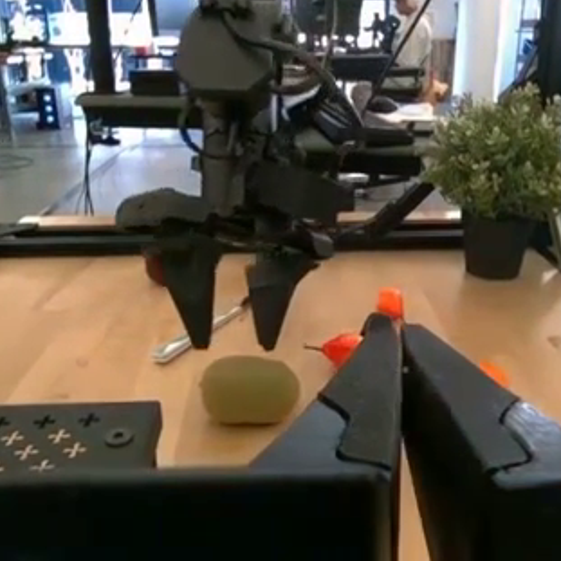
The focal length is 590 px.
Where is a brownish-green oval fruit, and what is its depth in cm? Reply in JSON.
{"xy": [249, 386], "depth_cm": 41.0}
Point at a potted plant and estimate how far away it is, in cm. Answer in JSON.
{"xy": [509, 172], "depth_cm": 60.4}
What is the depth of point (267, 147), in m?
0.424
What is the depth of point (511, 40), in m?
4.722
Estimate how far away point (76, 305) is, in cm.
60.4
